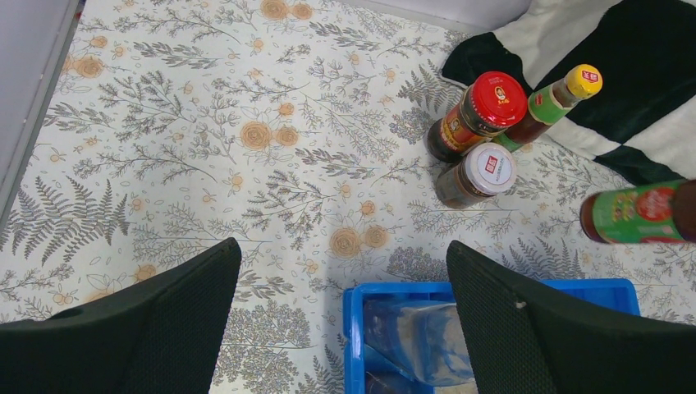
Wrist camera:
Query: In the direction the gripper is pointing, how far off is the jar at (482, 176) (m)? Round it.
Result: about 0.20 metres
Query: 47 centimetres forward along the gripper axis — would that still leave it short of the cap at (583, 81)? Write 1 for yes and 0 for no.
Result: 0
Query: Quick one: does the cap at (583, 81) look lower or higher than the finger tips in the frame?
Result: higher
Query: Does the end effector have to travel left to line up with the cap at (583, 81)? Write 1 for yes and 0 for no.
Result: 0
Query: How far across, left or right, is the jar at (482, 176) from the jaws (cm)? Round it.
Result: right: 15 centimetres
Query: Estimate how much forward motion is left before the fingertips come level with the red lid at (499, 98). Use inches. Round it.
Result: about 10 inches
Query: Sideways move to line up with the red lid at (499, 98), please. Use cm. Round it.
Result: right: 17 centimetres
